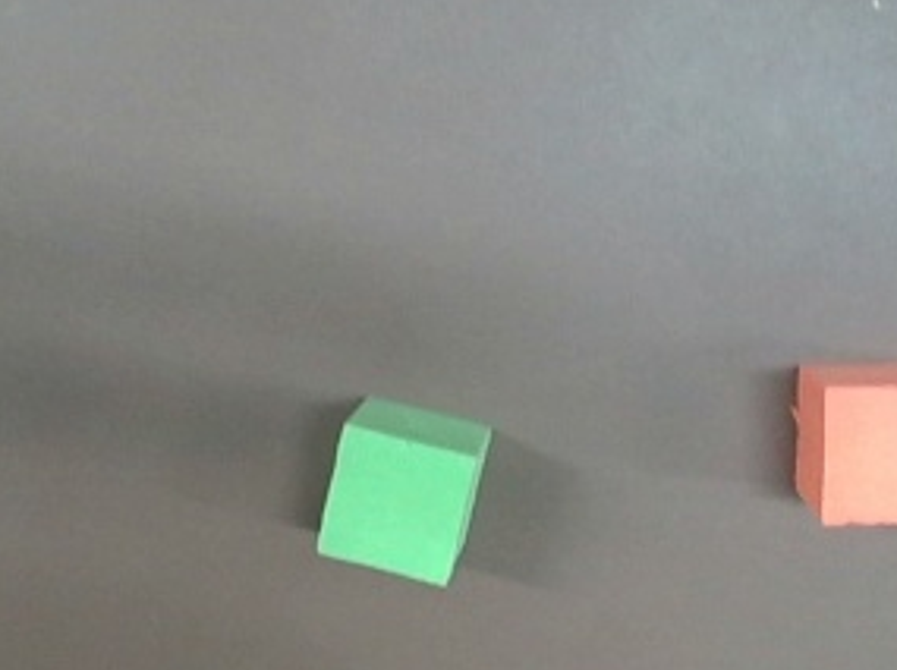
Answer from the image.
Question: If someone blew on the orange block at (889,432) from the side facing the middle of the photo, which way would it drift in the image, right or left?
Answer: Right.

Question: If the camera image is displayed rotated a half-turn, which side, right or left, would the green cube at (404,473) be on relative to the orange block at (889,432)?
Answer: Right.

